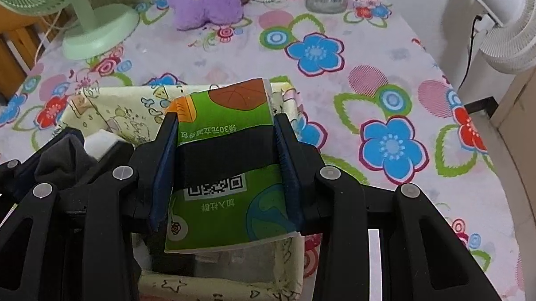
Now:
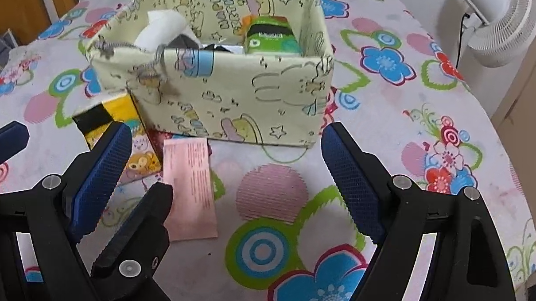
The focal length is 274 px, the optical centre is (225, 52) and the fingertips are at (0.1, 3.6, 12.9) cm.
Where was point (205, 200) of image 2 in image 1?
out of view
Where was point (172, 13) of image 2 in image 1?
[103, 135]
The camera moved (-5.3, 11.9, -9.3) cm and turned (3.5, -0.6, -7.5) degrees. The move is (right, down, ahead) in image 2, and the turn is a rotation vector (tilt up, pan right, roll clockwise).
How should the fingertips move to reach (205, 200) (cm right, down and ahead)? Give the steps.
Match in image 1: out of view, so can't triangulate
Depth by eye ≈ 18.6 cm
Right of the camera ≈ -1.5 cm
Down from the camera ≈ 11.3 cm
From the fingertips = (right, down, depth) - fingertips = (-1.5, 11.3, 18.6) - (0.1, 3.6, 12.9) = (-1.6, 7.7, 5.7) cm
Between the fingers? no
